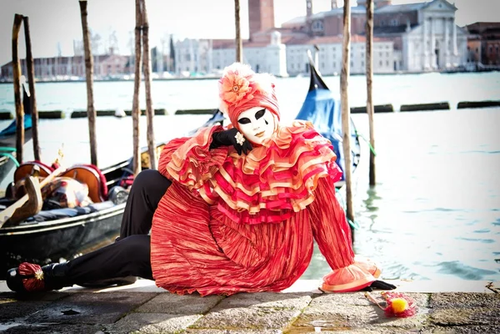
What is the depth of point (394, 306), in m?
2.109
